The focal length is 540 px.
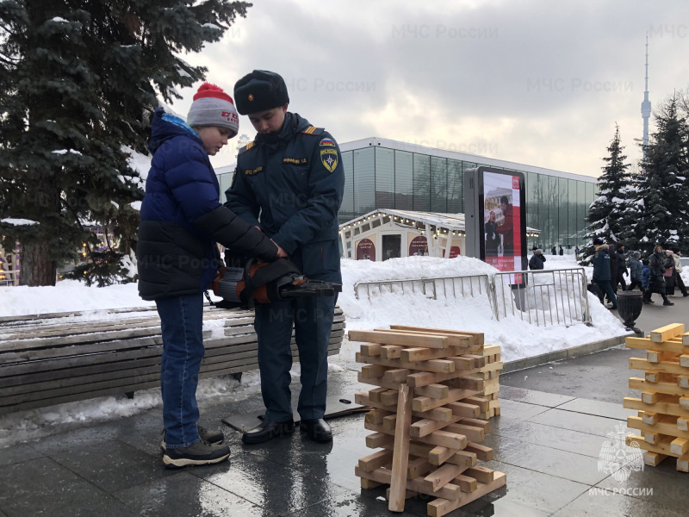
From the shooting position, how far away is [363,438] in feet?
12.3

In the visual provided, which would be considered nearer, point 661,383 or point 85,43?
point 661,383

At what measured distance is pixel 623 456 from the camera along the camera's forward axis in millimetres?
3434

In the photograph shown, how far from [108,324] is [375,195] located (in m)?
32.6

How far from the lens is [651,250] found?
3089 cm

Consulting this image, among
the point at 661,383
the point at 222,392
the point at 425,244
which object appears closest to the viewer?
the point at 661,383

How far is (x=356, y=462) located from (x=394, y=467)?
62cm

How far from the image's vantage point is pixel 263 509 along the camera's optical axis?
8.61ft

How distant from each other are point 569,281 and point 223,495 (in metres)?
9.60

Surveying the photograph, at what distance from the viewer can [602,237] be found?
1278 inches

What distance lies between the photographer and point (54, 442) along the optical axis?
3.57 meters

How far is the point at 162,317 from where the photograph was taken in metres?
3.23

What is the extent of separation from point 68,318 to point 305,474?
124 inches

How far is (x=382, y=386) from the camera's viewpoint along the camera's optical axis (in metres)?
2.91

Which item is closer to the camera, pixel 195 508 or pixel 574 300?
pixel 195 508

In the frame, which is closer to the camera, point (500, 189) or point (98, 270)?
point (98, 270)

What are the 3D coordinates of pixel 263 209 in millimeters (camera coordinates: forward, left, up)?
(3924, 587, 355)

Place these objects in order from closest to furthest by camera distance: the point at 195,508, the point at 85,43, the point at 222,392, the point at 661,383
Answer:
the point at 195,508 < the point at 661,383 < the point at 222,392 < the point at 85,43

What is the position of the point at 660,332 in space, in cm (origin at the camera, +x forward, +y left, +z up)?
(339, -199, -46)

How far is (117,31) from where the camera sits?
10281mm

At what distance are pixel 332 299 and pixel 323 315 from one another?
0.57ft

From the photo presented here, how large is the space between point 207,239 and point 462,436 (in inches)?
74.1

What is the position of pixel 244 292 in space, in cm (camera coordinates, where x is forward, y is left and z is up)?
(336, 63, -21)
